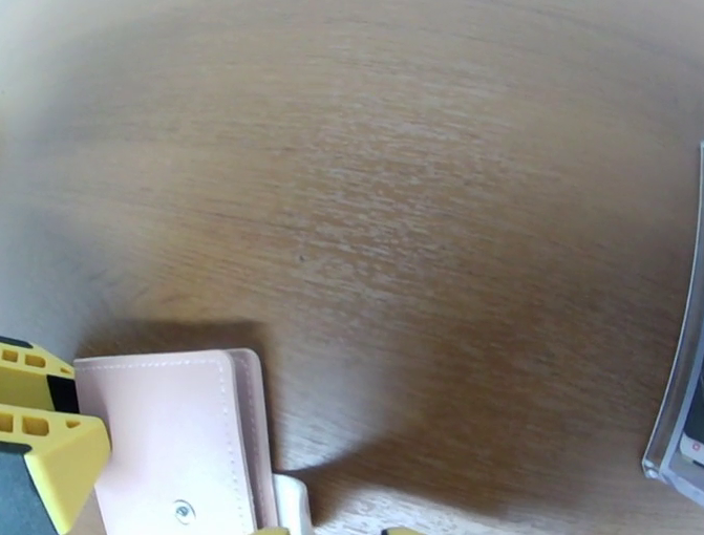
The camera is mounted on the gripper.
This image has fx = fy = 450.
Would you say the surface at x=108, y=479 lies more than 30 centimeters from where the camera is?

No

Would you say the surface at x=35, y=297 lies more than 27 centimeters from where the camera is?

No

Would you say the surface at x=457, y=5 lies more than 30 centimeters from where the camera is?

No

